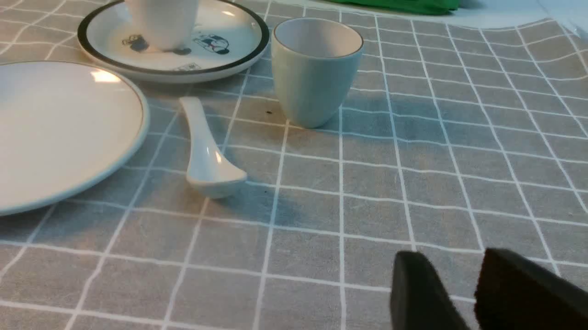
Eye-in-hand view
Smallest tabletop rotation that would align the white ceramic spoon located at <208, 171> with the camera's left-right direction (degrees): 65°
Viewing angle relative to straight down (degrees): 48°
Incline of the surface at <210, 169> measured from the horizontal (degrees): 7°
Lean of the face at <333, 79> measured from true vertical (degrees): 10°
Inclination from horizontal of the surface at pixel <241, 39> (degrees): 17°
